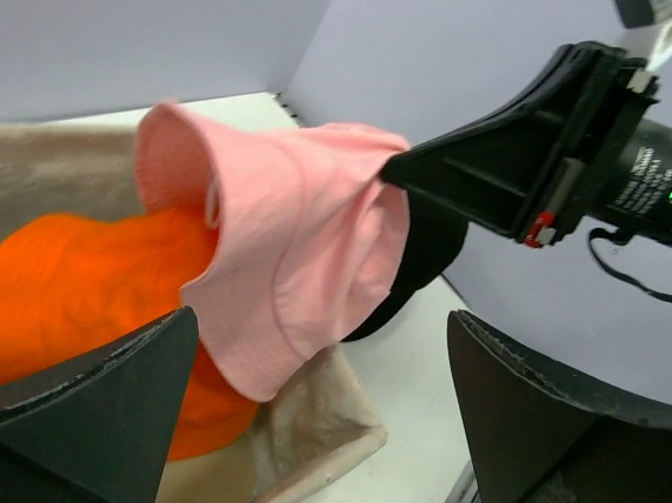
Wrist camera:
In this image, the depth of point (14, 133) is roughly 36.8 cm.
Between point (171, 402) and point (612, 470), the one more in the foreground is point (612, 470).
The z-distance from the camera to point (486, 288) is 84.6 cm.
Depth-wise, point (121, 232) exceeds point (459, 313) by 17.3 cm.
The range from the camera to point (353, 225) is 26.2 cm.
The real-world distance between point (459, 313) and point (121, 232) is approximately 25.2 cm.
